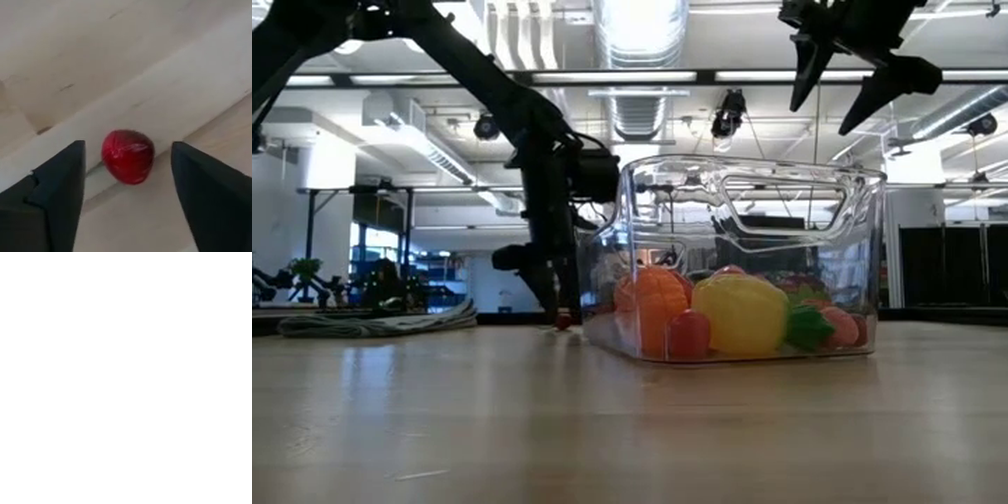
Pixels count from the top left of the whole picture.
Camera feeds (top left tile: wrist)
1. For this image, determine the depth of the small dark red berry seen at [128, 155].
11 cm
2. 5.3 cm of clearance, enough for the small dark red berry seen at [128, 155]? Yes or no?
Yes
